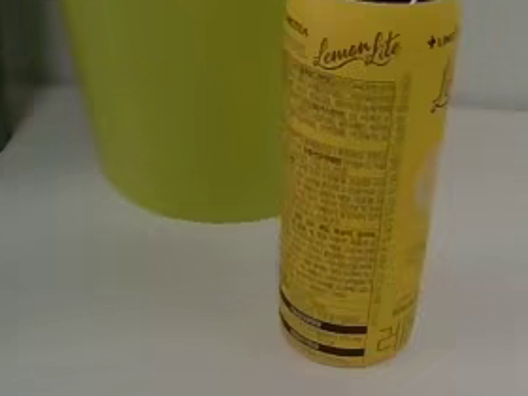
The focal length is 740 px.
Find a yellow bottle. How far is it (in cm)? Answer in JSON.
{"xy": [370, 40], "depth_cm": 24.2}
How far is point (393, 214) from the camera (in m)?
0.286
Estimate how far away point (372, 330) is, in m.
0.322
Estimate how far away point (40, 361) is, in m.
0.327
